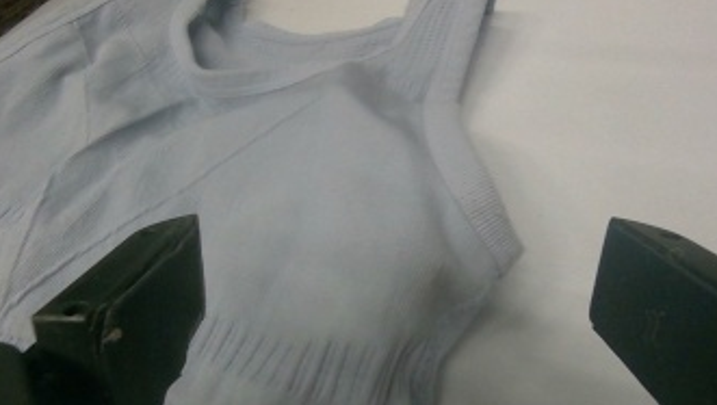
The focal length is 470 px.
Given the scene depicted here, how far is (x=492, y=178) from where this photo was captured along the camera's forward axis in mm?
205

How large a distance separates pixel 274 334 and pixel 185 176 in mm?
105

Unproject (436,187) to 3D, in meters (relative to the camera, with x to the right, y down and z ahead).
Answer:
(0.033, -0.006, 0.199)

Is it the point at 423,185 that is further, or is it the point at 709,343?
the point at 423,185

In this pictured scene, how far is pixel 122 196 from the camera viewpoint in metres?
0.24

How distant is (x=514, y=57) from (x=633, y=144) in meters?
0.08

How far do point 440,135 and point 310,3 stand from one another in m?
0.17

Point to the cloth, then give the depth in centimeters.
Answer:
[304, 193], 20.8 centimeters

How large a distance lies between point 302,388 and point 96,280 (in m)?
0.11

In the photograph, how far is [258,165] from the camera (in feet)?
0.75

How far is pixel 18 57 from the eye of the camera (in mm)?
265

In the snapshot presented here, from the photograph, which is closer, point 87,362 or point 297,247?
point 87,362

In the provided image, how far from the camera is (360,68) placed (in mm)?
250

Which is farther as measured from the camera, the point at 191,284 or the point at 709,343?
the point at 191,284

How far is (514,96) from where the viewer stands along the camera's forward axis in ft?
0.77

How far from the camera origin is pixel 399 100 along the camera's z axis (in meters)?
0.24

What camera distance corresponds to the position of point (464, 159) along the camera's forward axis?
20.3cm

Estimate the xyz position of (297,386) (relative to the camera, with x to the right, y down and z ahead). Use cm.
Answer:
(-2.1, 6.4, 16.0)
